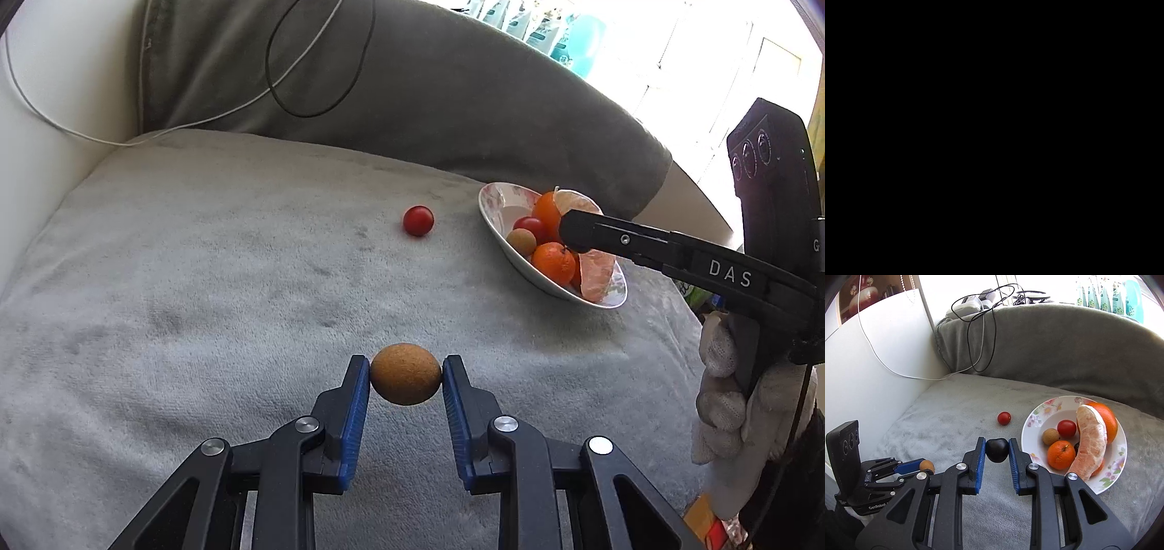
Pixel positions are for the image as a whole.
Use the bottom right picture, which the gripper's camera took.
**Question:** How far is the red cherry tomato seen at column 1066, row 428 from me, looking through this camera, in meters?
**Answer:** Roughly 0.177 meters

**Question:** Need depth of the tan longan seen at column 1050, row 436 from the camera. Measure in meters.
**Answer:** Roughly 0.176 meters

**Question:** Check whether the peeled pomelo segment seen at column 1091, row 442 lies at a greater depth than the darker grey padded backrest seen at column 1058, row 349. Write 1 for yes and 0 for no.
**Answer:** 0

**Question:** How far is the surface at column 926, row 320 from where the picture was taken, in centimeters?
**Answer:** Roughly 34.9 centimeters

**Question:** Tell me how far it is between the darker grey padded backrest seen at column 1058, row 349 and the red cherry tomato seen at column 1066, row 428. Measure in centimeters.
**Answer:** Roughly 17.8 centimeters

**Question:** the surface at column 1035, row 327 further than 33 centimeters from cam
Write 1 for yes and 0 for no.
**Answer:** 0

